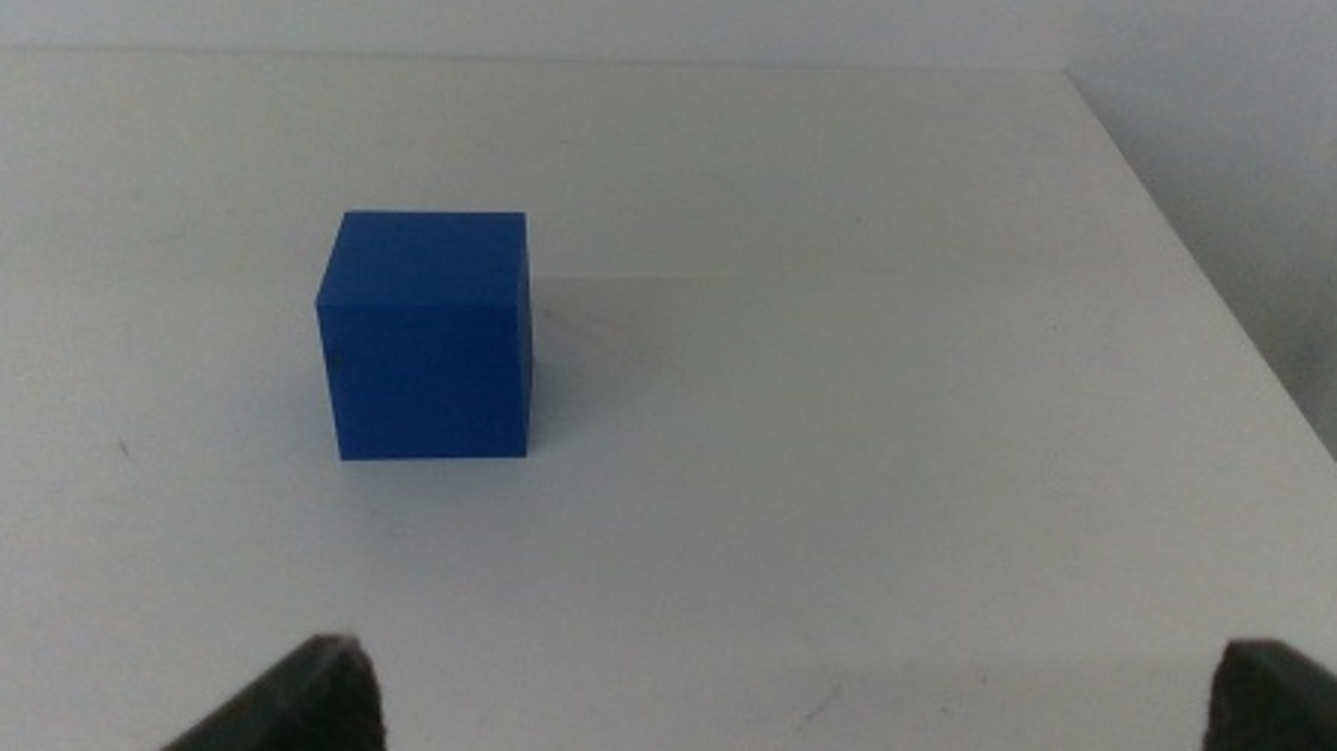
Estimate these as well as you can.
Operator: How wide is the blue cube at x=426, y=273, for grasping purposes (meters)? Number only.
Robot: 0.054
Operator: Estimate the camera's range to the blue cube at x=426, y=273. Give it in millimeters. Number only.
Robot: 365
